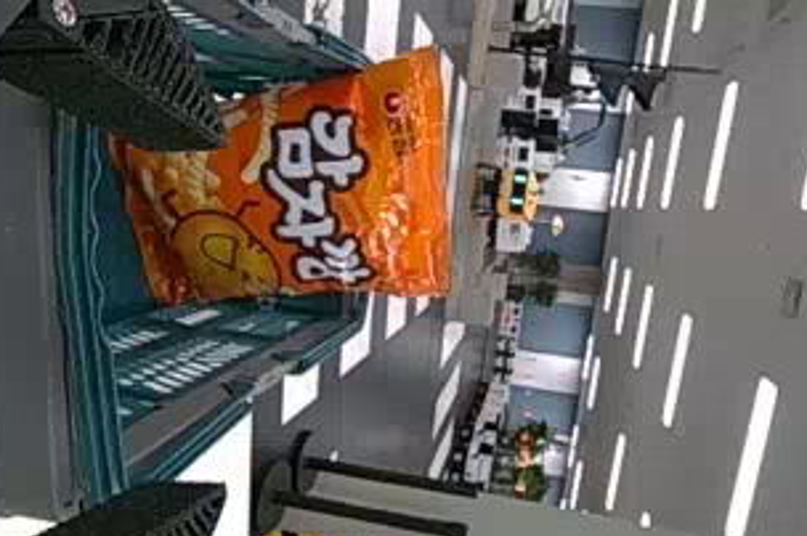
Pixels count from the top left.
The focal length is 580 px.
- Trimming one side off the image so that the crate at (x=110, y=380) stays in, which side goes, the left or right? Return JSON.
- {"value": "right"}
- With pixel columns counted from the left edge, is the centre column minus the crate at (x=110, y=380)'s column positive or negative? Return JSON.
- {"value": "positive"}
